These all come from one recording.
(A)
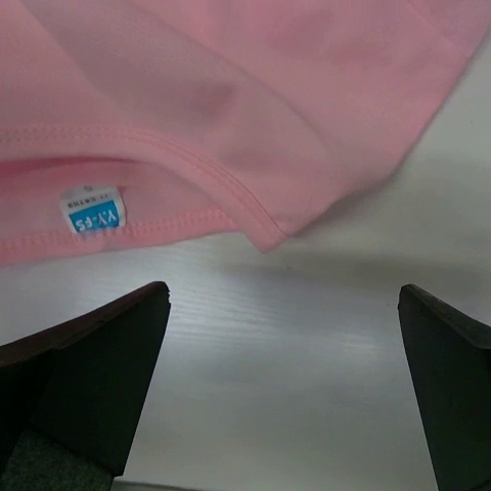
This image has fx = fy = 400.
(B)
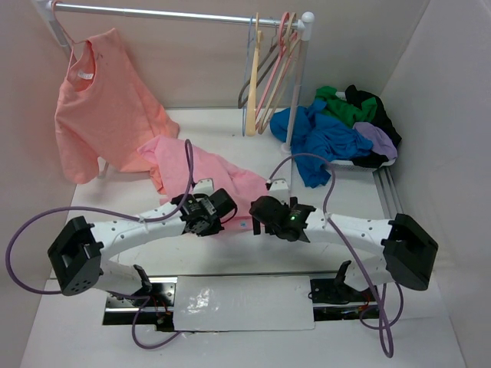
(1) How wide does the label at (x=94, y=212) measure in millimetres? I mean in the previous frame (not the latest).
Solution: 31 mm wide.
